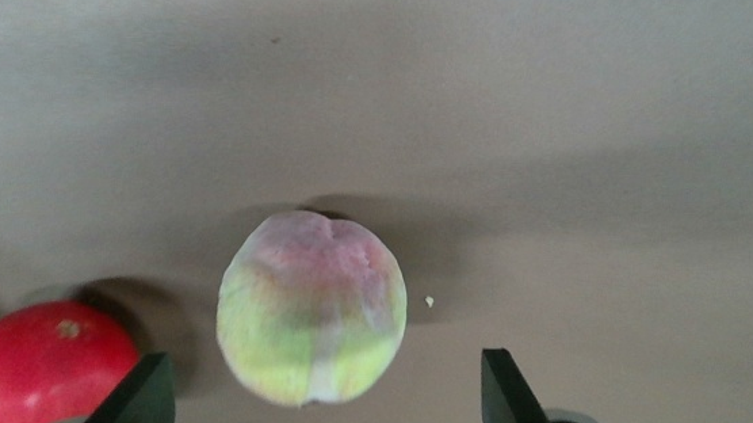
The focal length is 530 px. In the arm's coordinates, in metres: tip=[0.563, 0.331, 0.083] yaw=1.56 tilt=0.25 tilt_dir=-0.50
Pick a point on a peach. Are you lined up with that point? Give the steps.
Peach: pixel (312, 303)
Going straight down, the gripper lands at: (339, 313)
Gap right in the image ~ -0.010 m
Gap up in the image ~ 0.004 m
Image right, in the arm's axes = (cos(yaw), sin(yaw)) = (cos(1.56), sin(1.56)) = (0.011, 1.000)
Image up, in the arm's axes = (-sin(yaw), cos(yaw)) = (-1.000, 0.011)
Move = gap right * image right + gap up * image up = -0.010 * (0.011, 1.000) + 0.004 * (-1.000, 0.011) = (-0.004, -0.010) m
New position = tip + move = (0.563, 0.331) + (-0.004, -0.010) = (0.559, 0.321) m
Distance to move = sqrt((-0.004)**2 + (-0.010)**2) = 0.011 m
Lined up (within 0.02 m)? 0.011 < 0.02, so yes
